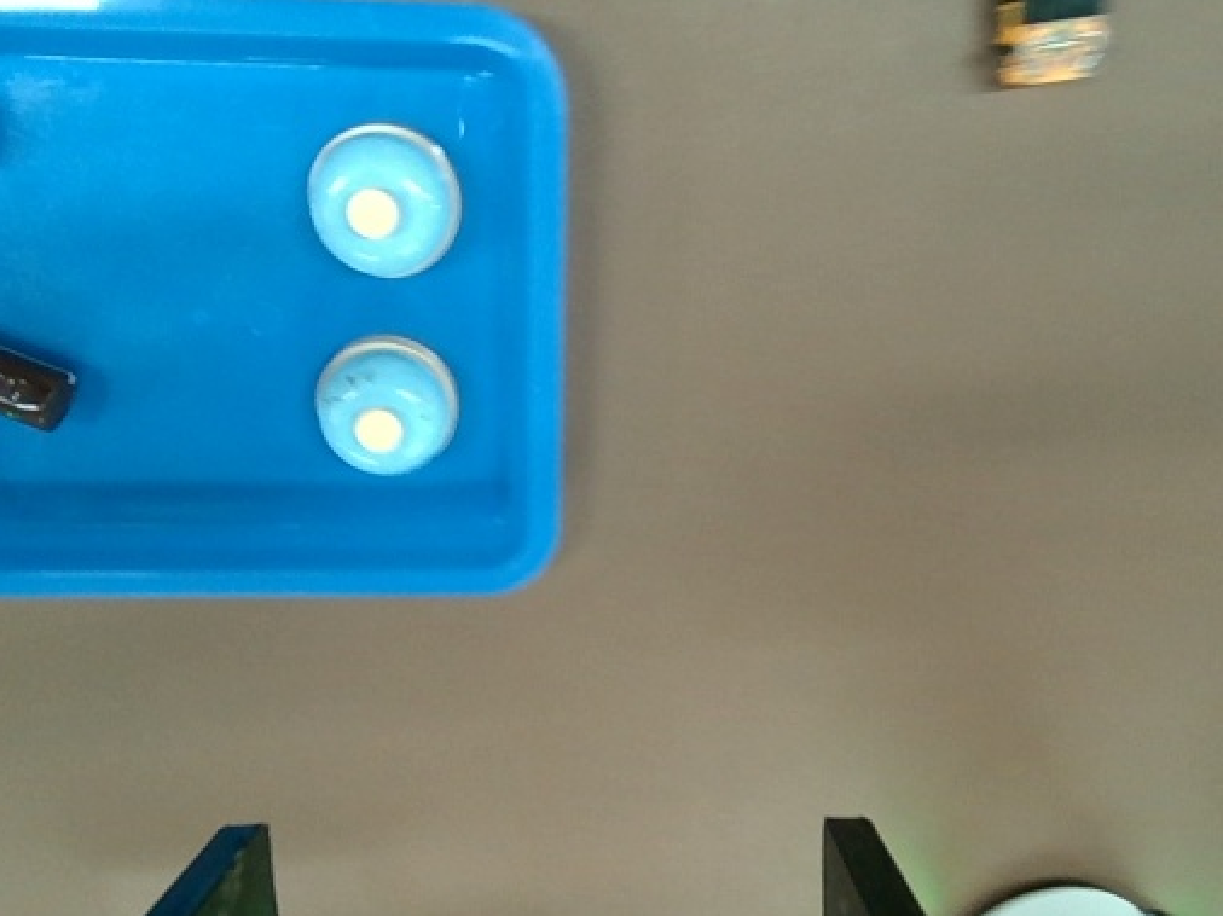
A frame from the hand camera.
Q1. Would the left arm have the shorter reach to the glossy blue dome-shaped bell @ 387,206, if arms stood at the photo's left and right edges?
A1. Yes

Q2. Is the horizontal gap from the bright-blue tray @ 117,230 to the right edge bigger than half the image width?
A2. Yes

